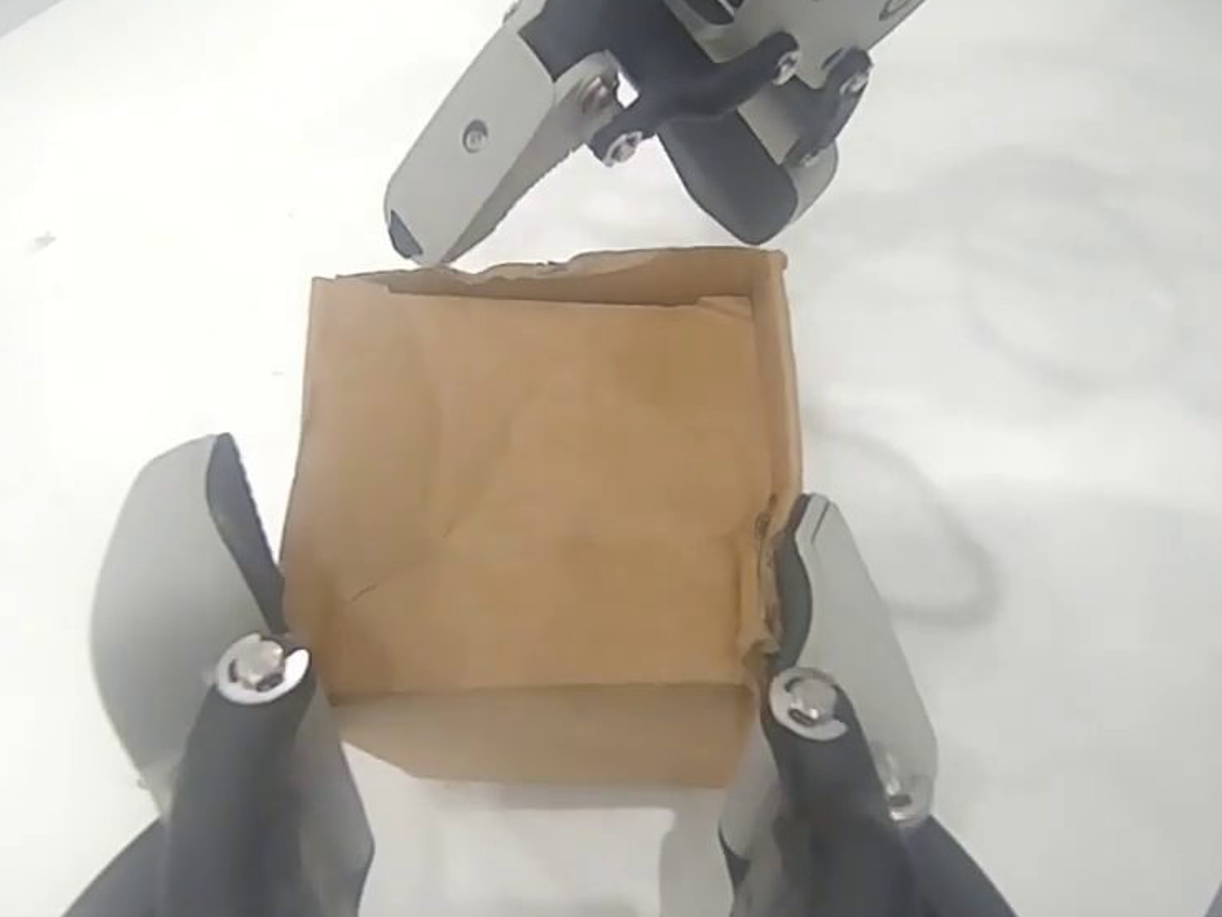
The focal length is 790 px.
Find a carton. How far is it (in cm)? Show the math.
Location: (545, 419)
Endpoints: (287, 507), (785, 520)
Size in pixels = sqrt((785 - 287)**2 + (520 - 507)**2) = 498 px
Real size ~ 8.0 cm
Depth = focal length * real size / size in pixels = 790 * 8.0 / 498 = 12.7 cm
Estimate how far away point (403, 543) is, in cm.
12.5
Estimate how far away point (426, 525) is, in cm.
12.5
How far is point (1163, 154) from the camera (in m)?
0.256
